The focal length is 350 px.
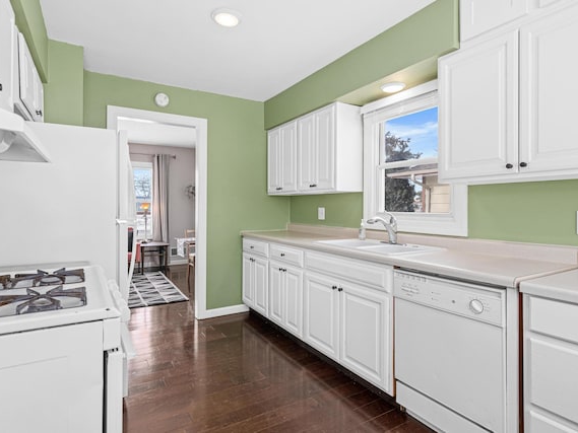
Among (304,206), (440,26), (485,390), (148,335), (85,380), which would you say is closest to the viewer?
(85,380)

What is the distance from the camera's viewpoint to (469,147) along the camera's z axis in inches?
75.0

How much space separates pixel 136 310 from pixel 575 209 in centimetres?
405

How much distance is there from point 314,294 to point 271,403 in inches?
31.9

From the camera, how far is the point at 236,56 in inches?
113

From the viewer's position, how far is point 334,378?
240 centimetres

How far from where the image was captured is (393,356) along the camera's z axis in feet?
6.48

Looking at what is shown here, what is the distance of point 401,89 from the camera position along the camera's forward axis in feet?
8.68

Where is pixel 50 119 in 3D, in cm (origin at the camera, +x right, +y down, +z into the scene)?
(-176, -72, 259)

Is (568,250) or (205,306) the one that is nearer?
(568,250)

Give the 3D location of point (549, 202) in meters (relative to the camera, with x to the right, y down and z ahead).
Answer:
(1.39, -0.08, 1.83)

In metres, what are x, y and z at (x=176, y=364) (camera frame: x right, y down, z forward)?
(-0.85, 1.12, 2.64)

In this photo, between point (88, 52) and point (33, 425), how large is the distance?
9.13ft

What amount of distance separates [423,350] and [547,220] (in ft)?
3.17

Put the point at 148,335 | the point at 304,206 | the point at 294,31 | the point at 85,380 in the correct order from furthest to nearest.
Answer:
the point at 304,206 > the point at 148,335 > the point at 294,31 > the point at 85,380

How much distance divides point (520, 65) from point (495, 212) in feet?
2.72

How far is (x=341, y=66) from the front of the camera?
9.26 ft

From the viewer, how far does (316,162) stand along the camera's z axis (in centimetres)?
319

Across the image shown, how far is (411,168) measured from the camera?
276cm

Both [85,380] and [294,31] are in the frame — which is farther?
[294,31]

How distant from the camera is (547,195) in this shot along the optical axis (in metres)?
1.84

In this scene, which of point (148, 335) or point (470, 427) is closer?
point (470, 427)

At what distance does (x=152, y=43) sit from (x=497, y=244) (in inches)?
110
